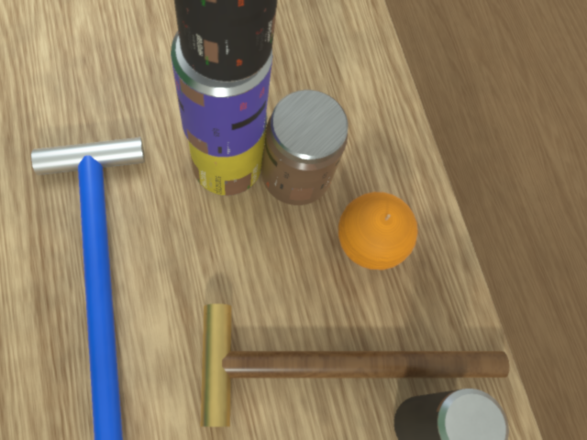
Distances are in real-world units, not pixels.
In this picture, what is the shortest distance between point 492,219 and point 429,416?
1099 millimetres

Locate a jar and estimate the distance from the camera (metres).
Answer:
(303, 146), 0.522 metres

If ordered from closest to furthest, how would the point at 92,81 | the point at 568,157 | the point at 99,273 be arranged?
the point at 99,273 → the point at 92,81 → the point at 568,157

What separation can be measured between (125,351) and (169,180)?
18.2cm

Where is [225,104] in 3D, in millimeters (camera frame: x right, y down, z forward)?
(-50, -84, 429)

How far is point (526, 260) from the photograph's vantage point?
146.0 centimetres

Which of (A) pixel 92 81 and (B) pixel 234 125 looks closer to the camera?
(B) pixel 234 125

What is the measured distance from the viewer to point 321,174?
0.554 meters

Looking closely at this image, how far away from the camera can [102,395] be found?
1.719 feet

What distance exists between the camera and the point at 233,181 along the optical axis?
0.584m

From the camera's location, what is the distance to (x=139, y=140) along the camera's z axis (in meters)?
0.607

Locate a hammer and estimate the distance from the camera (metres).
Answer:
[319, 365], 0.553 metres

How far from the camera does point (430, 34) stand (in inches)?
64.86

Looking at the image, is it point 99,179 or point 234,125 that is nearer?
point 234,125

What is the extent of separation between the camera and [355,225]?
0.562 m

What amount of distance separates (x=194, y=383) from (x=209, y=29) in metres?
0.340

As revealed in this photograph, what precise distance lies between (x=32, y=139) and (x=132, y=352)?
254mm

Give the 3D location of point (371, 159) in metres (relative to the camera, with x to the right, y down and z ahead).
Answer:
(0.085, -0.067, 0.655)

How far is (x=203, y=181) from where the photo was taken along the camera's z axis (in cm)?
60.6
